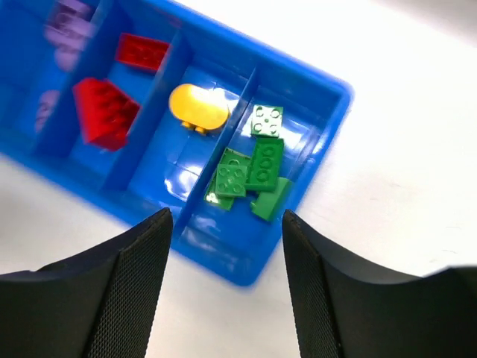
If x-coordinates increased from the right edge toward the left edge, would the green block at pixel (269, 201) have a lower x-coordinate than the red lego at pixel (106, 111)?
[a] no
[b] yes
b
Which way would a fan aimed from the red lego at pixel (106, 111) at the green block at pixel (269, 201) push the air, right or left as seen by the camera?
[a] left
[b] right
b
